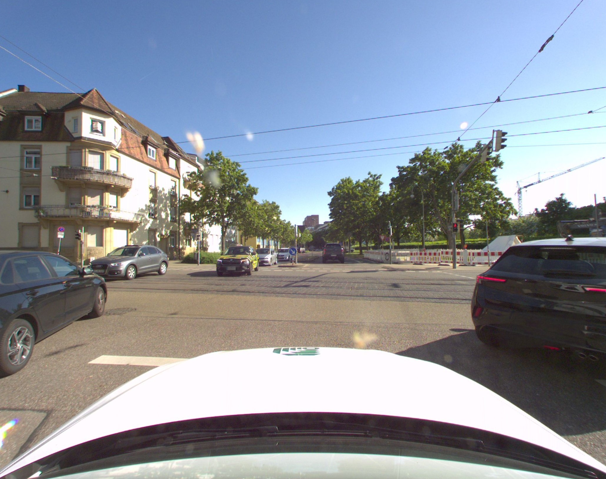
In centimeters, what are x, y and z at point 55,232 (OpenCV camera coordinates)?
(-2046, -55, 2264)

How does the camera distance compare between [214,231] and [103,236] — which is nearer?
[103,236]

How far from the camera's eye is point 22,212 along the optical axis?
2394 centimetres

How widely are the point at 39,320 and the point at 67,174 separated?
87.6 feet

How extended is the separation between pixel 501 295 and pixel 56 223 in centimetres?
3189

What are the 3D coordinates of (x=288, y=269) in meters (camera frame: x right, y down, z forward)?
(-0.98, 1.90, 18.48)

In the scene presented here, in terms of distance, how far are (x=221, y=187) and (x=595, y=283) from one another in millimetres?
33325

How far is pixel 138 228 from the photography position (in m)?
30.1

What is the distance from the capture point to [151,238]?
107ft

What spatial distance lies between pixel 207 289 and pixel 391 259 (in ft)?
67.8

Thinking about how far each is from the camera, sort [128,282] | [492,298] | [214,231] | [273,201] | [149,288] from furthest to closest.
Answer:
[273,201] → [214,231] → [128,282] → [149,288] → [492,298]

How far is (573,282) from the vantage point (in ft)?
9.80

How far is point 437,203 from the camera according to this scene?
129 ft

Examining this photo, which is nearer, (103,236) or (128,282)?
(128,282)

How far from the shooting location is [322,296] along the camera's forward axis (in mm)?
7857

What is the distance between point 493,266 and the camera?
3.81 metres

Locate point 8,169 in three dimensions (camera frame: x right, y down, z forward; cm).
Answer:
(-2586, -604, 2392)

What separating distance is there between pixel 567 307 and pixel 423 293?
17.5ft

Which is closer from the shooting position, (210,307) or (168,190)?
(210,307)

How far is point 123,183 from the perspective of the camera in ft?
87.8

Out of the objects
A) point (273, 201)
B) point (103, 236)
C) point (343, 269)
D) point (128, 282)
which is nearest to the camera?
point (128, 282)

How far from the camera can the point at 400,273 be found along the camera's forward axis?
15591mm

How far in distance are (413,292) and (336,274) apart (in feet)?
19.8
